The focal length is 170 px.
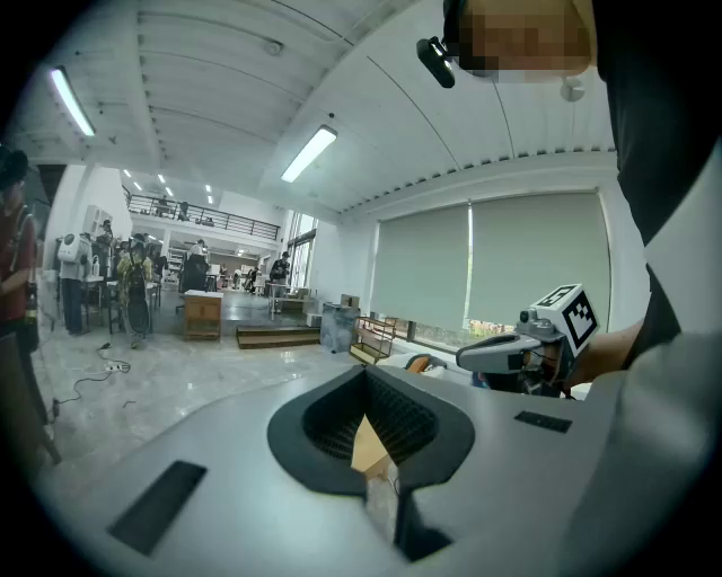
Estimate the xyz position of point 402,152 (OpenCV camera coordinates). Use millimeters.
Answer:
(500, -1615, 1762)

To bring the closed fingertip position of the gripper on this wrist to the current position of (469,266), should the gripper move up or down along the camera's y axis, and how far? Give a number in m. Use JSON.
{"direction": "up", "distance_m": 0.287}

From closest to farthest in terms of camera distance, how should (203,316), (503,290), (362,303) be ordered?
(503,290)
(203,316)
(362,303)

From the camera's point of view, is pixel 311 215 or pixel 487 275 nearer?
pixel 487 275

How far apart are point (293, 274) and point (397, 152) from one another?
5364 mm

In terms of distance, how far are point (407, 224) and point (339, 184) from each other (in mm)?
1370

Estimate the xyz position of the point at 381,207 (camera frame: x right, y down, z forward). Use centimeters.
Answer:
(38.1, -142.2, 301.0)

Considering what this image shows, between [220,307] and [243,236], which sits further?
[243,236]

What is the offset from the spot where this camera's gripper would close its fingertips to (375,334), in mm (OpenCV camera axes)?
(232, 822, 2795)

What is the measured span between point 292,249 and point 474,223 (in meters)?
5.950

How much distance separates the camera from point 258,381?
62.96 inches

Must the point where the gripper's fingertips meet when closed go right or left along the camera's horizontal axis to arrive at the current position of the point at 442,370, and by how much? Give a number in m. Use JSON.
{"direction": "right", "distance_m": 0.867}

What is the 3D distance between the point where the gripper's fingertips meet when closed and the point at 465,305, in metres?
2.380

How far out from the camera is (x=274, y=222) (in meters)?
6.012

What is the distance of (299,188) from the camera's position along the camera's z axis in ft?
9.381

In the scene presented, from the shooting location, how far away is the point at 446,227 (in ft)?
7.531

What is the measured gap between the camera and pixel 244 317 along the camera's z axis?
9.918 feet

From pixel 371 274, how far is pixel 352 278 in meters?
0.466

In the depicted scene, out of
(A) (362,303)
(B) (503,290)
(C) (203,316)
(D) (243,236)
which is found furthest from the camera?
(D) (243,236)

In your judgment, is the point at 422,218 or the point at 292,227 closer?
the point at 422,218

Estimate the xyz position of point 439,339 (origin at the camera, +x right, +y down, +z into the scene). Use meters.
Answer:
(1.142, 0.818, 2.311)

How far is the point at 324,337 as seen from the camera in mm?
3076

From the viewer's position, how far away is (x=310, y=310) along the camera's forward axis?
4.316 m

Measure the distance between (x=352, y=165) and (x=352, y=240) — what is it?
1683 mm

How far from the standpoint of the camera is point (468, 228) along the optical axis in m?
2.057

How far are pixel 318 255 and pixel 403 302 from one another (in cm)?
284.1

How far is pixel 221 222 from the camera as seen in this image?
5.075 m
